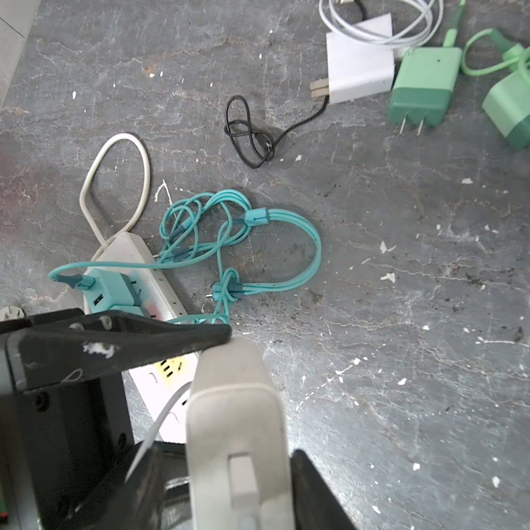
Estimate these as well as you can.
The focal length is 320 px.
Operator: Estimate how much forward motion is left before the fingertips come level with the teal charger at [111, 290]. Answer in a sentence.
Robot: Counting only the direction the gripper points, the teal charger at [111, 290] is ahead of the jaw tips by 0.200 m.
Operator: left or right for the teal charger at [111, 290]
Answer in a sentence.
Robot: In the photo, the teal charger at [111, 290] is found to the left of the gripper.
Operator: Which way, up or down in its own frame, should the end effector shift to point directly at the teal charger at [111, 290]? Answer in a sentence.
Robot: To aim directly at the teal charger at [111, 290], the end effector must shift, in its own frame, down.
